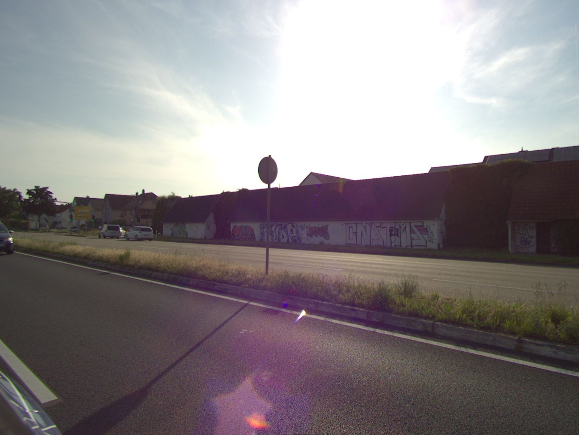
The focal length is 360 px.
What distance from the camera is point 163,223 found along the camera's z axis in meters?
58.3

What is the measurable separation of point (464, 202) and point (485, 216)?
83.9 inches

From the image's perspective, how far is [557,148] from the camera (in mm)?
40326

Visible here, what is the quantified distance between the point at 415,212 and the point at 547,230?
10.2 meters

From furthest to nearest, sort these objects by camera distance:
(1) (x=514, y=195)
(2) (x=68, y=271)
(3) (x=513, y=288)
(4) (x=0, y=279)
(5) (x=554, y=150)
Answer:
(5) (x=554, y=150) > (1) (x=514, y=195) > (2) (x=68, y=271) > (4) (x=0, y=279) > (3) (x=513, y=288)

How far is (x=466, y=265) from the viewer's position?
15838 millimetres

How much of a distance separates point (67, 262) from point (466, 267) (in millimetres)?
16094

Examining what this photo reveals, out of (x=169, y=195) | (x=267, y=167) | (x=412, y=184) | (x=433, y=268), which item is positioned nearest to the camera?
(x=267, y=167)

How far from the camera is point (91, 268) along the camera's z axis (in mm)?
12638

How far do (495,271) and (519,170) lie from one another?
17225mm

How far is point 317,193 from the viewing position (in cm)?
3963

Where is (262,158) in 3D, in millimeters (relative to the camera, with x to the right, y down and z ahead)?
(-570, -1237, 7896)

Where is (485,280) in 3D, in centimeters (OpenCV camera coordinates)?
(547, 171, 985)

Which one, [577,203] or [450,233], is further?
[450,233]

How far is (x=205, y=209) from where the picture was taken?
53072 mm

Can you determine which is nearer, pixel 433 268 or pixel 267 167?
pixel 267 167

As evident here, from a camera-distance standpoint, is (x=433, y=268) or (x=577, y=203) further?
(x=577, y=203)

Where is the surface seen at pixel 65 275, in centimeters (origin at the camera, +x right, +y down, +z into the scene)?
(-655, 165, 1090)

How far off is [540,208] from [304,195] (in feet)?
74.9

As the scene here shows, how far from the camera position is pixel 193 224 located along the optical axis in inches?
2081

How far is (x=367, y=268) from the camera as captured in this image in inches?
527

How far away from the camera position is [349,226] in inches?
1339

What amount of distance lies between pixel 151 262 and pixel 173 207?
52.3 meters
